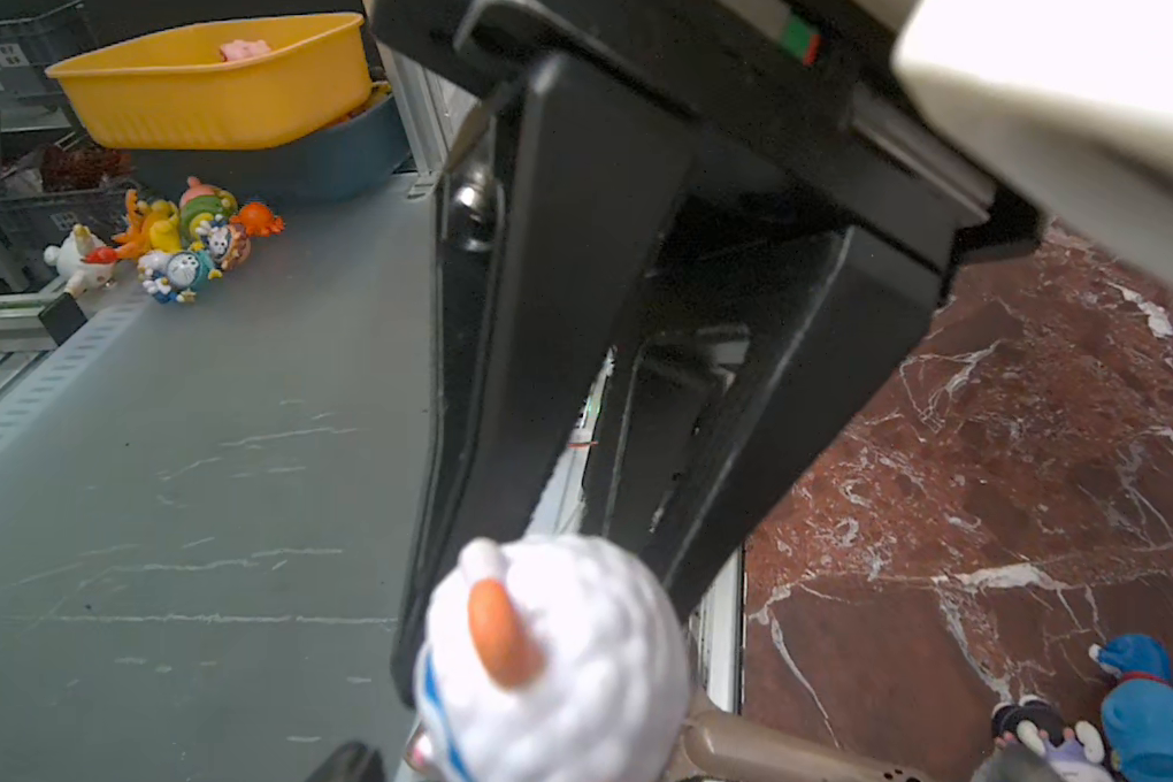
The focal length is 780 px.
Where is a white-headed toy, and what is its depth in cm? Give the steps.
Position in the image: (552, 676)
Edge pixels: (417, 658), (677, 741)
Apparent span = sqrt((677 - 417)**2 + (741 - 658)**2) = 273 px
True span ~ 2.8 cm
Distance from the camera = focal length * true span / apparent span = 780 * 2.8 / 273 = 8.0 cm
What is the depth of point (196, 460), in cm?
45.7
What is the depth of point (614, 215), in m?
0.091
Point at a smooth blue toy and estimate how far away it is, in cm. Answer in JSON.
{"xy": [1157, 743], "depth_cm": 25.4}
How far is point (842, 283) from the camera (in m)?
0.102
